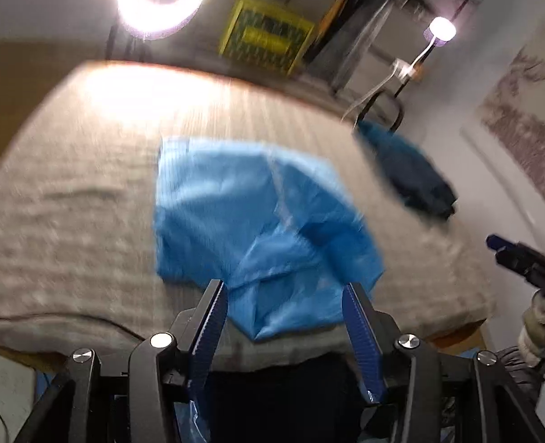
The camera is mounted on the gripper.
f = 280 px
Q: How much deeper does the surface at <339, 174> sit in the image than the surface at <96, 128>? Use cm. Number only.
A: 21.2
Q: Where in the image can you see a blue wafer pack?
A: not in this picture
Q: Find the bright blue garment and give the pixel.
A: <255, 221>
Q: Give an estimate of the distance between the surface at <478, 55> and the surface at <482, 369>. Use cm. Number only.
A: 197.3
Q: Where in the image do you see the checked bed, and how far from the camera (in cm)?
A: <57, 212>, 30.4 centimetres
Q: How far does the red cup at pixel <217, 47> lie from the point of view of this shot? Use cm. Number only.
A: no red cup in view
